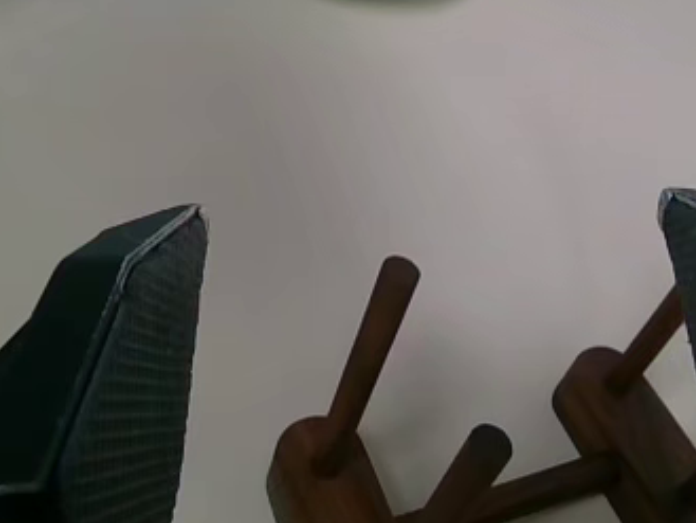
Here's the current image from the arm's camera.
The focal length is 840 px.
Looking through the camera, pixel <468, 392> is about 25.8 centimetres away.
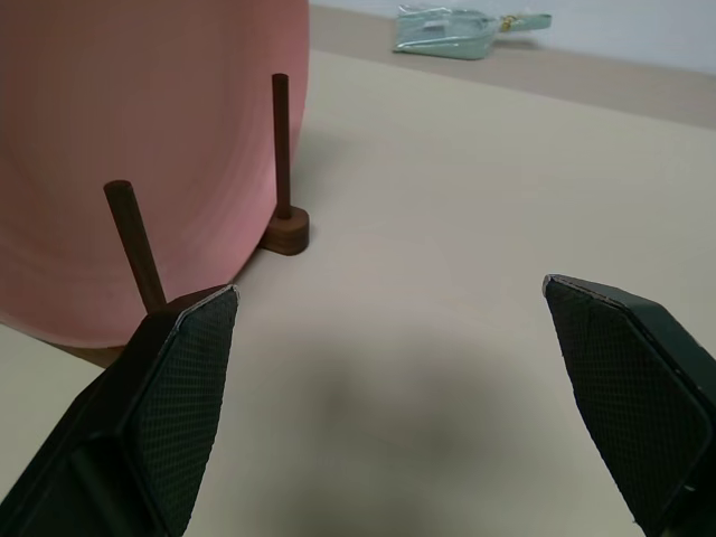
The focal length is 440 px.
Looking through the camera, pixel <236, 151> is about 24.2 centimetres away.
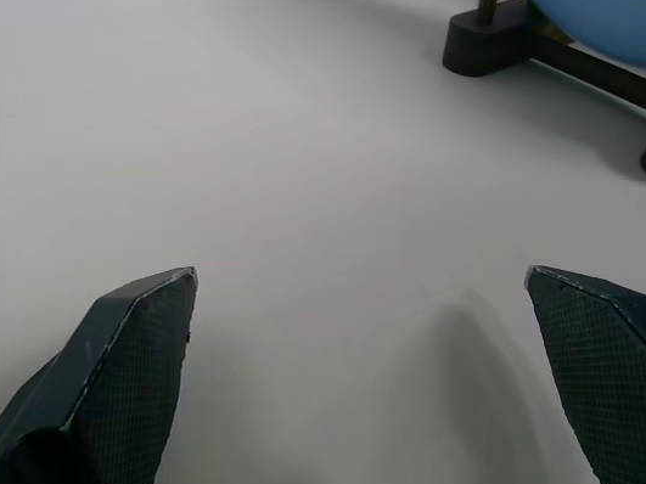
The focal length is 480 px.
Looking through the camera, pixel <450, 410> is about 9.9 centimetres away.
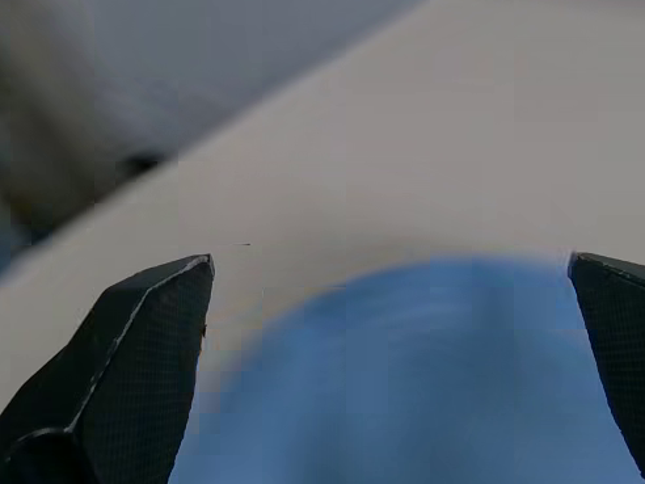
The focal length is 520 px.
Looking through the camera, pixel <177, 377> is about 8.4 centimetres away.
